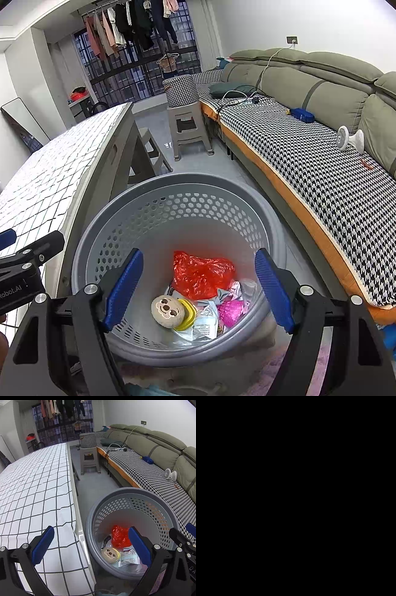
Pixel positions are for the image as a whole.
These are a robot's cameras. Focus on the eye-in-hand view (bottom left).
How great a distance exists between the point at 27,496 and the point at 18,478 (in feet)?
0.775

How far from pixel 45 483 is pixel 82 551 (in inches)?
10.30

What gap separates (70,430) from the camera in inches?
110.73

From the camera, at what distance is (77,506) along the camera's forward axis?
8.48 inches

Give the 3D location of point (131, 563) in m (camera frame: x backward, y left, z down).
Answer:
(-0.273, -0.134, 0.246)

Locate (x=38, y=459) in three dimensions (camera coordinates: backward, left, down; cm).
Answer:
(-51.0, 41.4, -27.9)

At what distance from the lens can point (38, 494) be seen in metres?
0.245

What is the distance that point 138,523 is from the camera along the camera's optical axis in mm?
346

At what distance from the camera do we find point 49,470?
358mm

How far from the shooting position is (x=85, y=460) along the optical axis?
5.080ft

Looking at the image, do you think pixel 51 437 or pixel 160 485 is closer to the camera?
pixel 160 485

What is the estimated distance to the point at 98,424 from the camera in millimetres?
2772

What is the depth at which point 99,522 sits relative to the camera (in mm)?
276

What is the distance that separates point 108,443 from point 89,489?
2.997 feet

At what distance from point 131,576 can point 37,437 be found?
13.130 ft

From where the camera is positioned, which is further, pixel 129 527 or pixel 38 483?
pixel 129 527

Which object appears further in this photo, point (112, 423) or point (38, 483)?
point (112, 423)
